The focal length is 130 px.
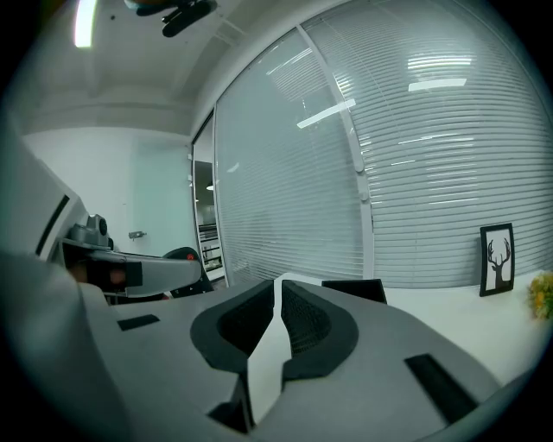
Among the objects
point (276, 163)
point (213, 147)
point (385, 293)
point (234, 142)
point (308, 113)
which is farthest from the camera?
point (213, 147)

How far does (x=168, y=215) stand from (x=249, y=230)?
5.044ft

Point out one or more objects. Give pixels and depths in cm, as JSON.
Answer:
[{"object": "box", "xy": [355, 290], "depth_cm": 24.4}]

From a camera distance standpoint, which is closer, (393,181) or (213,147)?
(393,181)

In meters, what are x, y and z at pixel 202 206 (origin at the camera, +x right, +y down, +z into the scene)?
(-1.195, -0.184, 1.916)

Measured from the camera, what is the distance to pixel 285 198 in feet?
2.10

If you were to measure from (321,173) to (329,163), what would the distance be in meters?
0.05

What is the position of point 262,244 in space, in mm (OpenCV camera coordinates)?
(-93, 162, 785)

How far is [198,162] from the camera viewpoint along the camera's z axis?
73.53 inches

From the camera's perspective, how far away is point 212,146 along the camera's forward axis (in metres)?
1.12

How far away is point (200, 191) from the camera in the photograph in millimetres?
1905

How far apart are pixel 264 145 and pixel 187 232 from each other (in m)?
1.74

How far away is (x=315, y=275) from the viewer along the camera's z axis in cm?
56.3

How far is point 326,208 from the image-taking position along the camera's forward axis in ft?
1.67

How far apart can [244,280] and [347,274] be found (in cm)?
78.1

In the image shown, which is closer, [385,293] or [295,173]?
[385,293]

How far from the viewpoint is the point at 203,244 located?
1866mm

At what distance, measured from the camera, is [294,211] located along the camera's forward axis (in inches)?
24.12
